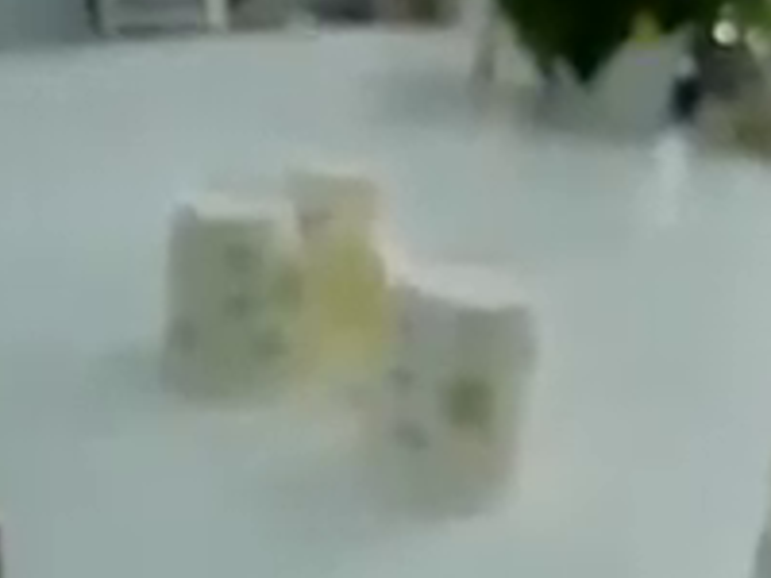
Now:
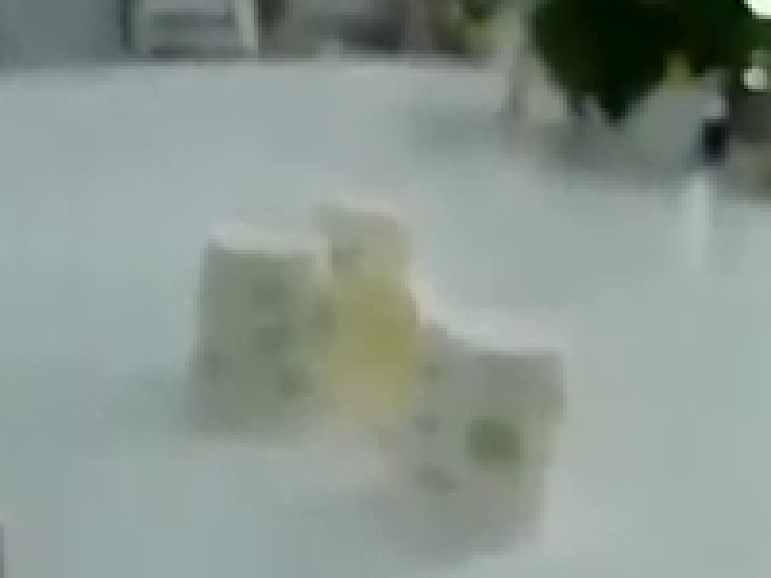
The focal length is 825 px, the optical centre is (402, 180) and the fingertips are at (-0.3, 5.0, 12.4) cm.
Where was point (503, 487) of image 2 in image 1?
[476, 443]
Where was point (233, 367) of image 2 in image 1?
[206, 336]
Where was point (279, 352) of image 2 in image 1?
[250, 318]
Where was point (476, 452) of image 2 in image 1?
[449, 410]
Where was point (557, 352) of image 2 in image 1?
[529, 305]
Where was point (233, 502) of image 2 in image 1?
[211, 473]
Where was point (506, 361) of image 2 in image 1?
[478, 316]
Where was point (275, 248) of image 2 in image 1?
[242, 216]
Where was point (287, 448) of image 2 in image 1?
[261, 413]
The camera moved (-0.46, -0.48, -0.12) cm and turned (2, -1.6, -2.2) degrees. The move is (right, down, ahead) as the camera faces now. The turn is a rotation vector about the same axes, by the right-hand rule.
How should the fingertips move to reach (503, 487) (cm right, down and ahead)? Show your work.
Same point in image 1: (476, 443)
Lens distortion: too large to triangulate
Depth by eye ≈ 28.9 cm
Right of the camera ≈ 3.7 cm
Down from the camera ≈ 11.4 cm
From the fingertips = (right, down, depth) - fingertips = (3.7, 11.4, 28.9) - (-0.3, 5.0, 12.4) = (4.0, 6.4, 16.5) cm
Between the fingers? no
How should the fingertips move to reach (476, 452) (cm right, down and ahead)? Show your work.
Same point in image 1: (449, 410)
Lens distortion: too large to triangulate
Depth by eye ≈ 28.6 cm
Right of the camera ≈ 2.7 cm
Down from the camera ≈ 9.8 cm
From the fingertips = (right, down, depth) - fingertips = (2.7, 9.8, 28.6) - (-0.3, 5.0, 12.4) = (3.0, 4.8, 16.2) cm
Between the fingers? no
